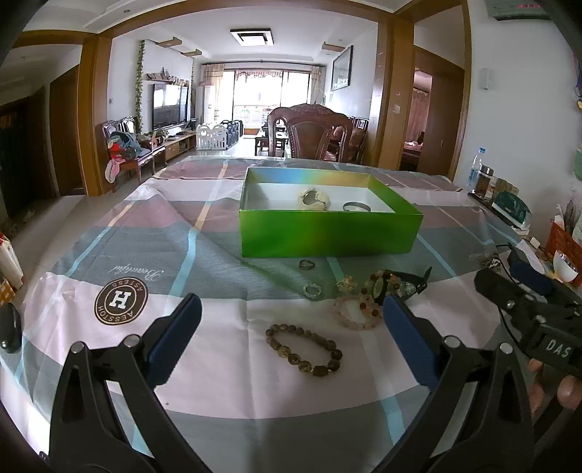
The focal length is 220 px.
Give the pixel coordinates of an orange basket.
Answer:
[565,243]

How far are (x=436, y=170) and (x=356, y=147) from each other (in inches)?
54.09

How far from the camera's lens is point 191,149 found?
4343mm

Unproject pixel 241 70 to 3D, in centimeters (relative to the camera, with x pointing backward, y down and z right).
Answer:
(-458.4, -413.5, -127.8)

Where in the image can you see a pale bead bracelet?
(315, 198)

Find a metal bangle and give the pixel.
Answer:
(356, 208)

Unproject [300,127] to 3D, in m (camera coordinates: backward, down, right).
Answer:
(-1.074, -0.537, 0.048)

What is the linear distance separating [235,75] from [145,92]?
2716 mm

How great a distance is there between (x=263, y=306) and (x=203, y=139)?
5045 millimetres

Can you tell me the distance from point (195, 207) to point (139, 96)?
3.901 metres

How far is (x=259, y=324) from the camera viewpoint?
0.698 feet

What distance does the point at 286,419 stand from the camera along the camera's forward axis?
0.129m

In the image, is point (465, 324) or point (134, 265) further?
point (134, 265)

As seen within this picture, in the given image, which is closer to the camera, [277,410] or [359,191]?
[277,410]

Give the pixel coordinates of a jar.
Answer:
(482, 175)

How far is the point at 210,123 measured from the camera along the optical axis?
4823 mm

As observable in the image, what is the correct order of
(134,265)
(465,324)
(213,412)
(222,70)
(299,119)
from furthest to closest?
(222,70) > (299,119) > (134,265) > (465,324) > (213,412)

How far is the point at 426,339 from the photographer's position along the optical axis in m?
0.066

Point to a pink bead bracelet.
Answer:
[357, 313]

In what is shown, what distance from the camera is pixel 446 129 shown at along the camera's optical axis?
242.9 centimetres

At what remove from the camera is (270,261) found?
301 millimetres

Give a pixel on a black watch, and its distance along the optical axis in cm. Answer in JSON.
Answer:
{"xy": [379, 289], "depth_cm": 24.0}

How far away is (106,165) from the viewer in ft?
7.124
